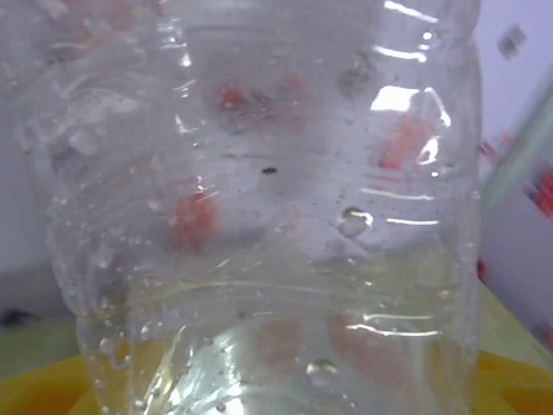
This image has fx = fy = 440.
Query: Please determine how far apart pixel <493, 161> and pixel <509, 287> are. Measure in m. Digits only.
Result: 0.251
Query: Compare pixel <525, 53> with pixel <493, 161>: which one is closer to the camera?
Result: pixel <525, 53>
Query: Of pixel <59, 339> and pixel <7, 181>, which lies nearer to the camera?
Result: pixel <7, 181>
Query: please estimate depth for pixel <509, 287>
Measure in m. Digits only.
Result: 0.845
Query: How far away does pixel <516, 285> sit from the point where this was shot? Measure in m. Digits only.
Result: 0.831
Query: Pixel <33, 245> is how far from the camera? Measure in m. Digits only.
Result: 0.490
